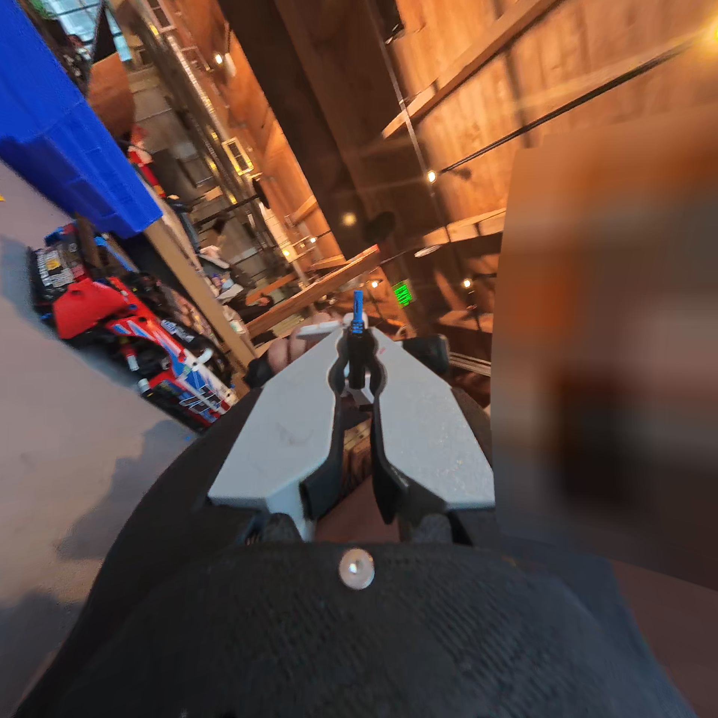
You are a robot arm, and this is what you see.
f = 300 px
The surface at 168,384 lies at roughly 0.271 m from the camera.
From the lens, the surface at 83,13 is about 4.290 m away.
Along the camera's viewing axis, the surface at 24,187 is 0.323 m out.
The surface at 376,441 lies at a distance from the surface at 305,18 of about 5.106 m.
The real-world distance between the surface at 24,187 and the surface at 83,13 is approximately 7.132 m.
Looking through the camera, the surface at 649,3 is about 1.651 m away.
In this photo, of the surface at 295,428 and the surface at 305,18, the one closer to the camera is the surface at 295,428.
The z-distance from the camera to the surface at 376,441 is 0.077 m.
